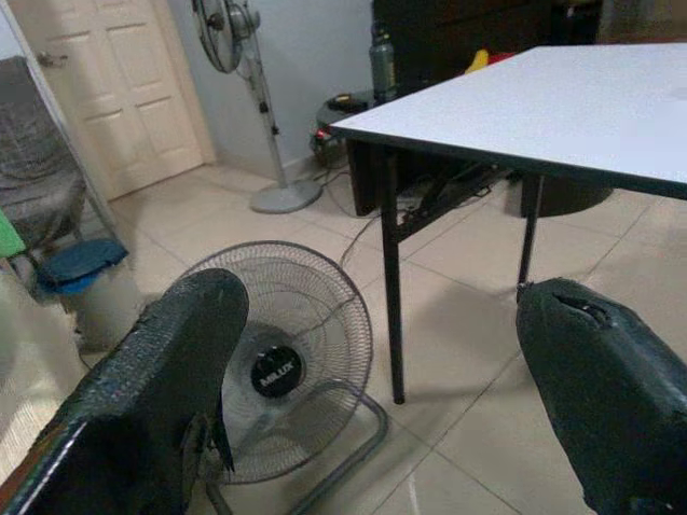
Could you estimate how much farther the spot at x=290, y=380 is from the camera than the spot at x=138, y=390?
0.698 m
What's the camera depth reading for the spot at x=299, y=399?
0.796 m
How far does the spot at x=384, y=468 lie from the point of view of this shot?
0.900 m
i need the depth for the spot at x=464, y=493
0.832 m
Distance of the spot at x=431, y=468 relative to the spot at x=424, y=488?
0.045 m
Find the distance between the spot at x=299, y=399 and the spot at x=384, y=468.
0.262 m
